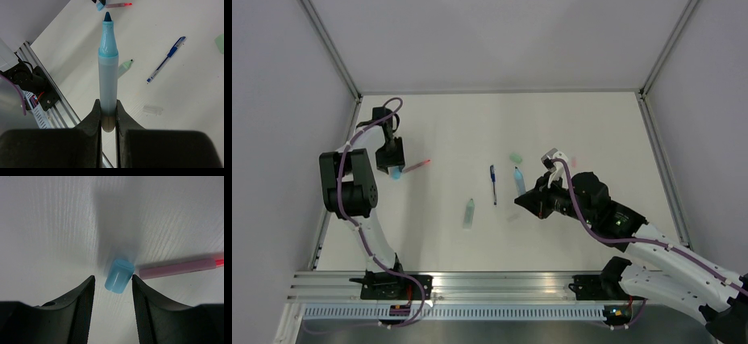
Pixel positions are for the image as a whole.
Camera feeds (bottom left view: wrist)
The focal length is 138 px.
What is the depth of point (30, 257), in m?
0.164
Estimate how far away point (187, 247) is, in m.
0.135
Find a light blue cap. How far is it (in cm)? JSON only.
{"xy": [119, 275], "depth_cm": 14.5}
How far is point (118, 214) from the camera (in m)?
0.125
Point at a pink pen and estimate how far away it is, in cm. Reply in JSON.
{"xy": [175, 268], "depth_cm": 14.5}
